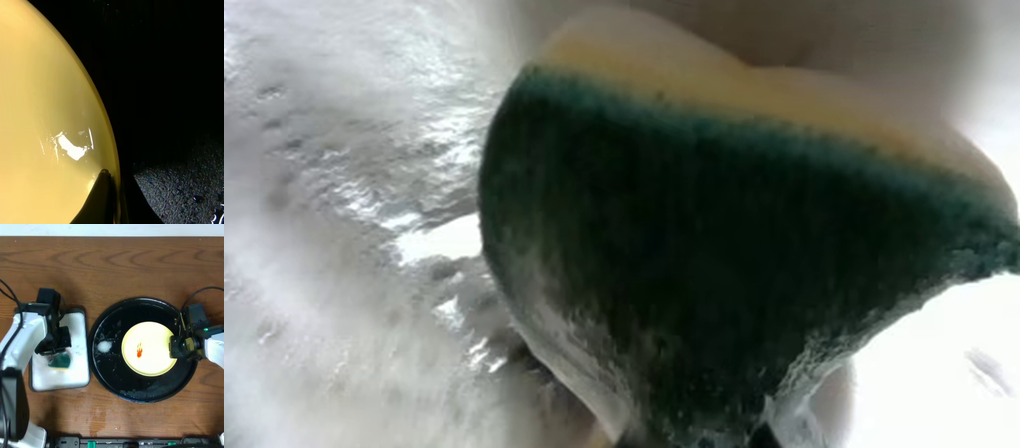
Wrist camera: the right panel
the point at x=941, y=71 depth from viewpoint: 96 millimeters.
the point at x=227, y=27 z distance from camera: 104 millimeters.
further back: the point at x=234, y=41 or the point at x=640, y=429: The point at x=234, y=41.
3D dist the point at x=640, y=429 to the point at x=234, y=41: 86 millimeters.
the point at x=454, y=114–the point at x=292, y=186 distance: 33 millimeters.
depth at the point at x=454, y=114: 109 millimeters.
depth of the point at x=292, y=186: 117 millimeters.
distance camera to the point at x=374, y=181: 116 millimeters.
